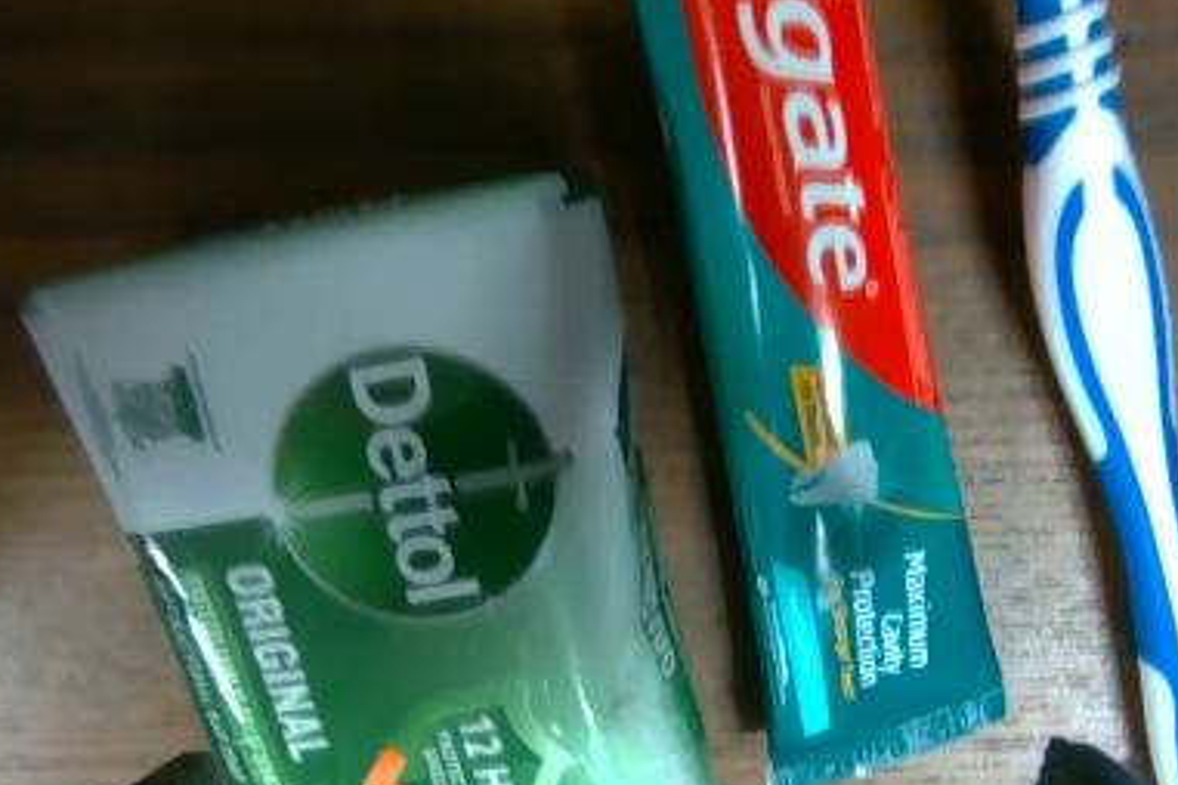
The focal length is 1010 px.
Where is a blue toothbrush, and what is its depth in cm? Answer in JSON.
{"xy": [1089, 233], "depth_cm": 10.1}
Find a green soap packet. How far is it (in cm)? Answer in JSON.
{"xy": [341, 378], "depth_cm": 9.3}
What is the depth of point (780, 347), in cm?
10.1
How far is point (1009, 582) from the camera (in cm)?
13.2
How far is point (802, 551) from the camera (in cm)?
11.1
